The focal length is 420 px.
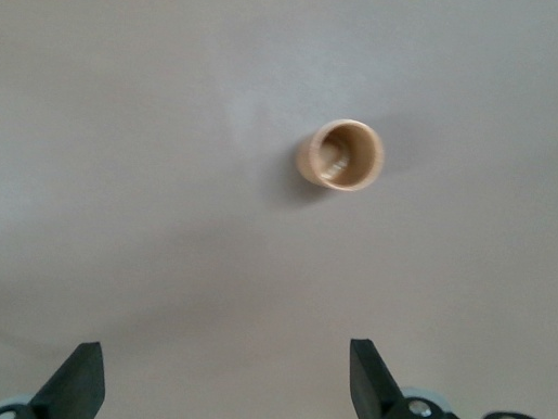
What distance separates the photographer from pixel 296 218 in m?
0.611

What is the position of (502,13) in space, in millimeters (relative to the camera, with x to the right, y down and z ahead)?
(318, -280, 603)

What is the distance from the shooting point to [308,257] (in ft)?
2.035

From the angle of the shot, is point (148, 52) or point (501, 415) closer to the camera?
point (501, 415)

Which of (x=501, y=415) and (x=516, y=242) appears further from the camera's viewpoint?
(x=516, y=242)

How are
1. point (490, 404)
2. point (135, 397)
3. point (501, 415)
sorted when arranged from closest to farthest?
point (501, 415) < point (135, 397) < point (490, 404)

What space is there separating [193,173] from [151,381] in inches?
12.45

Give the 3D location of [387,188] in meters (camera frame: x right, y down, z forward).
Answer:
(0.157, -0.031, 0.619)

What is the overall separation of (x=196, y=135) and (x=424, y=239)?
0.366 m

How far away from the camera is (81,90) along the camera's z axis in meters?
0.557

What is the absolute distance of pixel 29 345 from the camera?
23.40 inches

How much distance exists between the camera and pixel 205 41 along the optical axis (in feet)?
1.856

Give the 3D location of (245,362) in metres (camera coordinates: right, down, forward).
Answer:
(-0.051, 0.227, 0.631)

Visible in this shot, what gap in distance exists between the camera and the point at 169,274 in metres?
0.602

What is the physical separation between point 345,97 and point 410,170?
0.143m

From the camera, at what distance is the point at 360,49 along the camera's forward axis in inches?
23.19

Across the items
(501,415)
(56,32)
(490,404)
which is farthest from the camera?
(490,404)

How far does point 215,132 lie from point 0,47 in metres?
0.314

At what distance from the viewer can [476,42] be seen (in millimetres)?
605

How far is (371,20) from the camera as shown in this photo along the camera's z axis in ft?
1.921

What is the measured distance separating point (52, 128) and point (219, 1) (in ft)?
0.952

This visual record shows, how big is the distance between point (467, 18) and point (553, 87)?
163mm

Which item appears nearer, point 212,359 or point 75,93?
point 75,93
